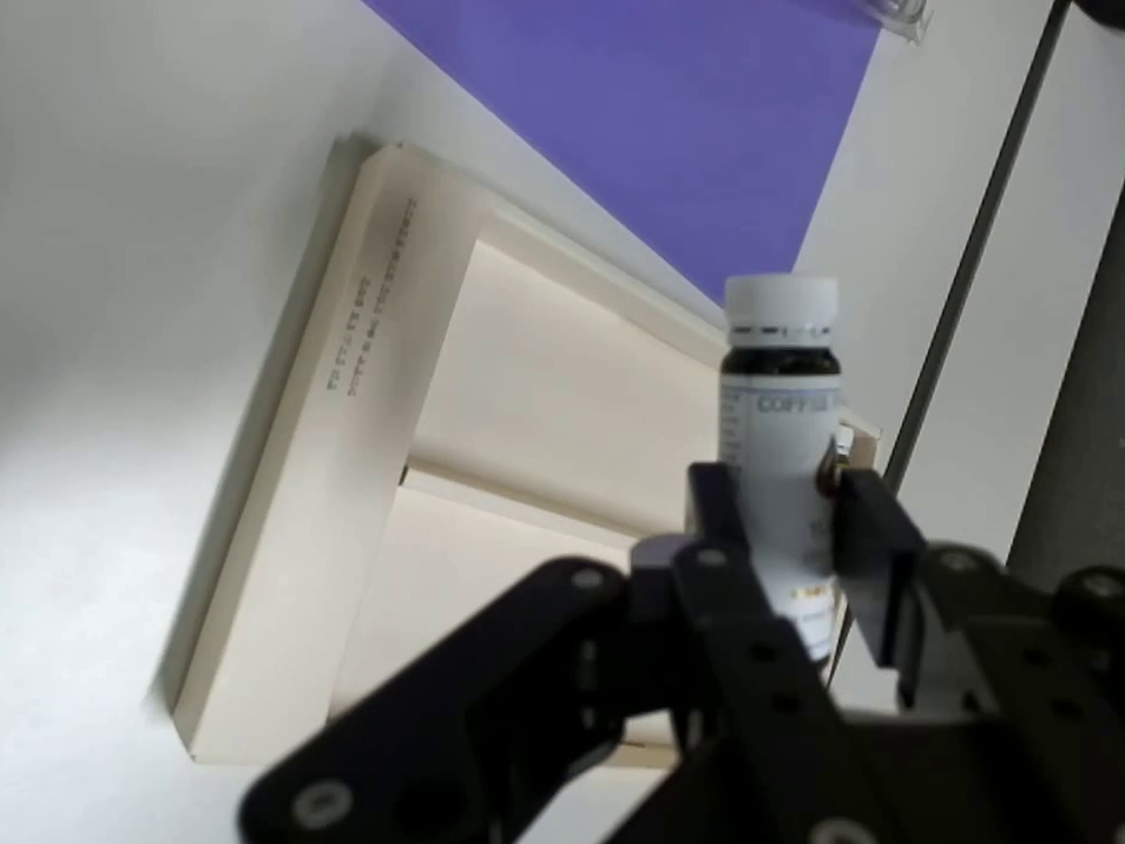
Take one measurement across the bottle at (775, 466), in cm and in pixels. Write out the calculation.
Real size ≈ 2.0 cm
Edges: (729, 465), (833, 468)
Size in the image = sqrt((833 - 729)^2 + (468 - 465)^2) = 104 px
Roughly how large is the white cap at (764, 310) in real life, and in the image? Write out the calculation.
Real size ≈ 2.1 cm
Edges: (725, 310), (836, 310)
Size in the image = 836 - 725 = 111 px
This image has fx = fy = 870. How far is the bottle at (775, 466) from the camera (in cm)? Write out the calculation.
Depth = focal length * real size / size in the image = 870 * 2.0 / 104 = 16.7 cm
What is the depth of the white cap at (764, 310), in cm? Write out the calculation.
Depth = focal length * real size / size in the image = 870 * 2.1 / 111 = 16.5 cm
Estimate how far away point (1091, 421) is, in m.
0.618
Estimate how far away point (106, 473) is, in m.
0.238
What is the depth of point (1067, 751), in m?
0.081
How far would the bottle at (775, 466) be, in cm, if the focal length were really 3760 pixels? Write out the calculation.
Depth = focal length * real size / size in the image = 3760 * 2.0 / 104 = 72.3 cm
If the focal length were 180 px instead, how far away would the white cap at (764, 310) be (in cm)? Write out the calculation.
Depth = focal length * real size / size in the image = 180 * 2.1 / 111 = 3.4 cm
